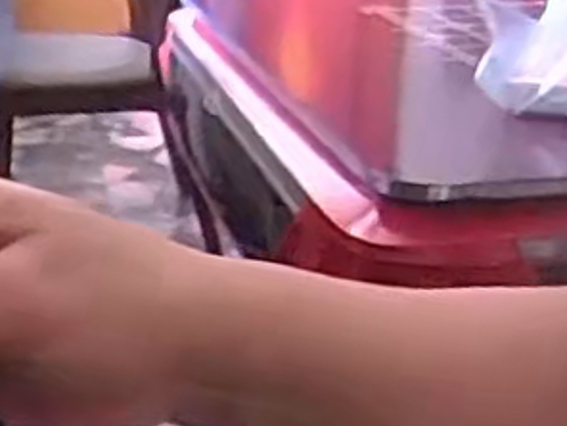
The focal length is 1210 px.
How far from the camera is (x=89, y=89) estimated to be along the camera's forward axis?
2.685 metres

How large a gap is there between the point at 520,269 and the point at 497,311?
1.728ft

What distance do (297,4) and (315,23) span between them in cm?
4.1

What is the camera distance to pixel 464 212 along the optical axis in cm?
90.5

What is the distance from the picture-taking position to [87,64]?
8.677 ft

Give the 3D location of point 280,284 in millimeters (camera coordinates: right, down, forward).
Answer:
(-1, 21, 354)

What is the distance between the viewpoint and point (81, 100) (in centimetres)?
278.1

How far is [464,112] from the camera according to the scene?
106.8 centimetres

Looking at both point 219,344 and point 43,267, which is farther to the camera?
point 219,344

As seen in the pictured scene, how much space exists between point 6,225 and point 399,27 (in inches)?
48.79

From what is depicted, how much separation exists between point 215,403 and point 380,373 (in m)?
0.050

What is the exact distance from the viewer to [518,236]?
0.913 metres

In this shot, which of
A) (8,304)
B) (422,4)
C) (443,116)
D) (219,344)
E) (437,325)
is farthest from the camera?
(422,4)

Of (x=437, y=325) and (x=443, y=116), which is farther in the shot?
(x=443, y=116)

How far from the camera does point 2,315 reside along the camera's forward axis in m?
0.283

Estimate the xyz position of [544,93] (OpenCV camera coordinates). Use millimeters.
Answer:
(225, -105, 1074)

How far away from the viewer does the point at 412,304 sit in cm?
38.6

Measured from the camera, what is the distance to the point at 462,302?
15.93 inches

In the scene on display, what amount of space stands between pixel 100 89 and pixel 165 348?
2.415m

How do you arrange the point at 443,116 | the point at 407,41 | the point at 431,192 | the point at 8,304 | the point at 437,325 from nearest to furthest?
1. the point at 8,304
2. the point at 437,325
3. the point at 431,192
4. the point at 443,116
5. the point at 407,41

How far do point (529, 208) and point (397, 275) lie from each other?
108mm

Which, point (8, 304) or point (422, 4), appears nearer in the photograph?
point (8, 304)

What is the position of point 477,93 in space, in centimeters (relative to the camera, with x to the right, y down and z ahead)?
(17.2, -10.7, 109.5)
